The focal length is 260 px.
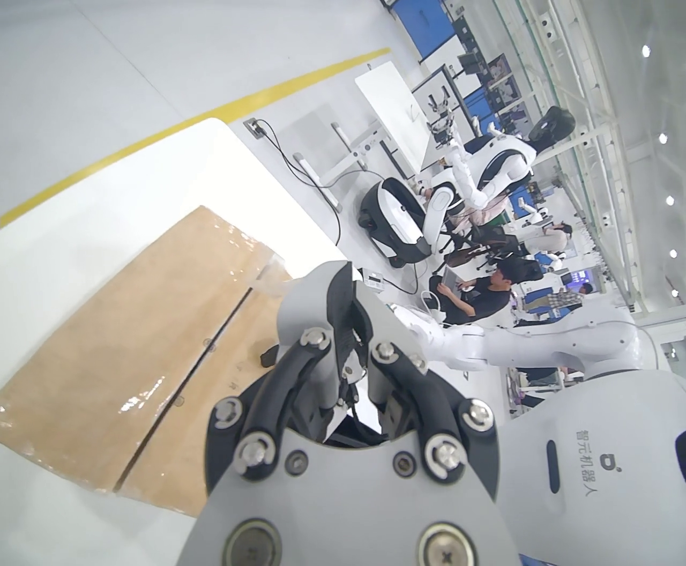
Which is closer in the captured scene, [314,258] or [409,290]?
[314,258]

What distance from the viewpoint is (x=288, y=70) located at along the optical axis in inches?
78.23

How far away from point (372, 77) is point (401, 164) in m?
1.648

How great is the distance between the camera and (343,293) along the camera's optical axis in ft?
0.373

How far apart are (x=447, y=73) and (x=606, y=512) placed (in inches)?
123.98

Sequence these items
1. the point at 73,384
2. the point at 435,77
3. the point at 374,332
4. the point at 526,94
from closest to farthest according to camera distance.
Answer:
the point at 374,332 < the point at 73,384 < the point at 435,77 < the point at 526,94

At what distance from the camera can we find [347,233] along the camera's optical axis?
1965 millimetres

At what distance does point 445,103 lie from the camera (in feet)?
6.674

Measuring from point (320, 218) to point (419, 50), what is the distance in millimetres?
5508

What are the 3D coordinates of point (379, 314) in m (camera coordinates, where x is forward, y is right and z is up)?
(0.106, 0.012, -0.013)

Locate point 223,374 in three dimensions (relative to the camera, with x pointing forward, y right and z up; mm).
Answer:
(303, -153, -111)

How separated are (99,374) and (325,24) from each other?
385.7 centimetres

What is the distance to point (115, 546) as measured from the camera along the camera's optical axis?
29.2cm

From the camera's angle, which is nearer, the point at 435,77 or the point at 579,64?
the point at 435,77

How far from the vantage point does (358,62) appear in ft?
10.052

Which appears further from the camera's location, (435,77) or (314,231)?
(435,77)

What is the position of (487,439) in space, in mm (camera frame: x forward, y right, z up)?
(64, 35, -41)

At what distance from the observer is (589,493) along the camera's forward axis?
273 mm

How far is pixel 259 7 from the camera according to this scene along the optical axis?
192.5 cm

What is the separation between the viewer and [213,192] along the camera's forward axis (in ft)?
1.771

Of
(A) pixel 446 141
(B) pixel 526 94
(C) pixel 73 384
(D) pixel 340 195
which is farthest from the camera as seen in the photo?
(B) pixel 526 94

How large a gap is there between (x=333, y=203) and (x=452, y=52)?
5232 mm

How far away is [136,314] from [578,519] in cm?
55.9
